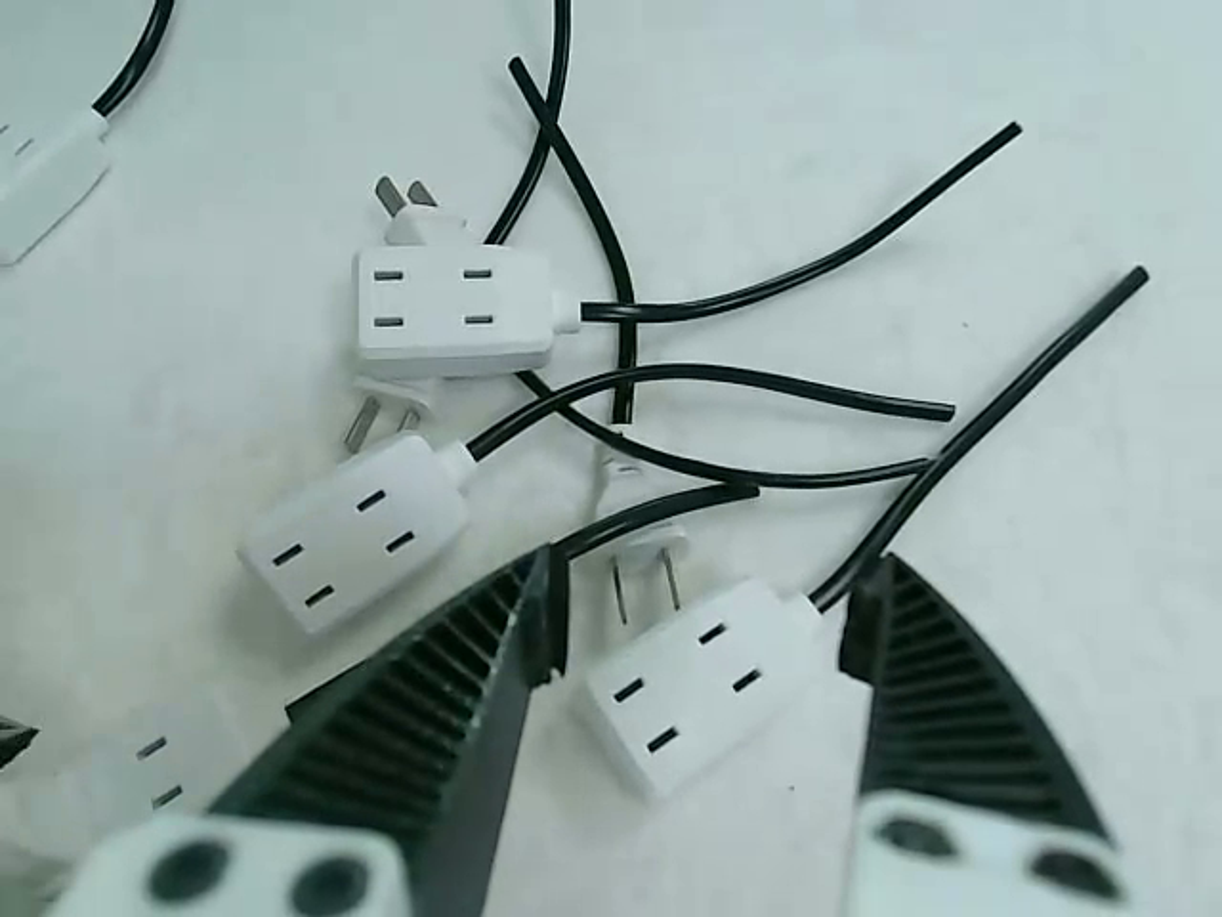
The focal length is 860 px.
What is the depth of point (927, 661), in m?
0.106
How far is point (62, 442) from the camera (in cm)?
24.2
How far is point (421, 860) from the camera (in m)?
0.076
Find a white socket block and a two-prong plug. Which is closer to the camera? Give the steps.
White socket block: pixel (690, 679), depth ≈ 18.3 cm
Two-prong plug: pixel (653, 539), depth ≈ 20.5 cm
Compare the depths: 18.3 < 20.5
Closer: white socket block
